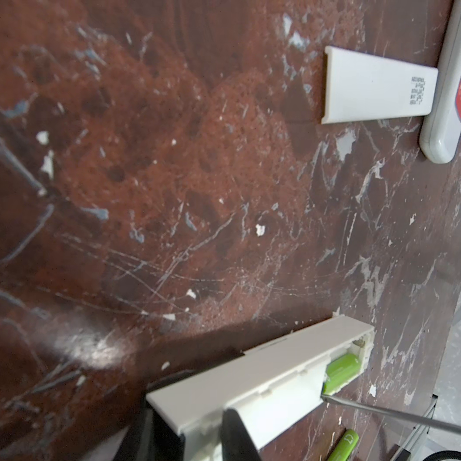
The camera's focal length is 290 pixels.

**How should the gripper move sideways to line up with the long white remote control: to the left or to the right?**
Right

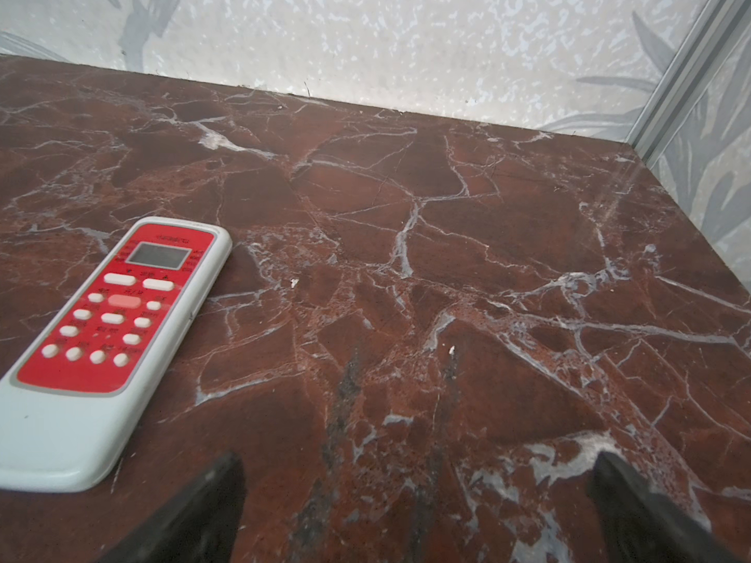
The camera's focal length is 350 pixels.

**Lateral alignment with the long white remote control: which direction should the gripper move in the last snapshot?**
Left

